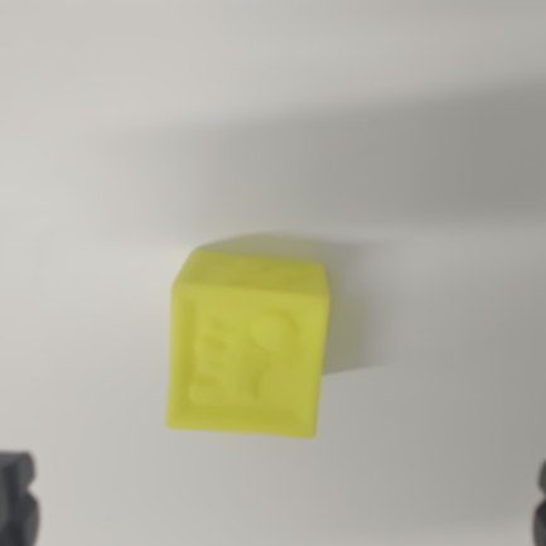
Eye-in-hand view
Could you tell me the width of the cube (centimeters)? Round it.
5

